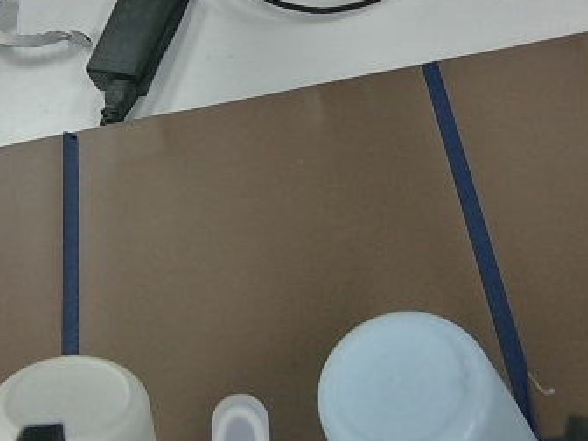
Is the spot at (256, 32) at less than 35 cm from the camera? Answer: No.
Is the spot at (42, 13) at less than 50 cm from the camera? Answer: No.
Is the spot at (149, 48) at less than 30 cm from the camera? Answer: No.
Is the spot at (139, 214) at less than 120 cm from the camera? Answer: Yes.
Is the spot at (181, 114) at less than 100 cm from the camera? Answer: Yes.
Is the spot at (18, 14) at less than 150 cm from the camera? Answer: Yes.
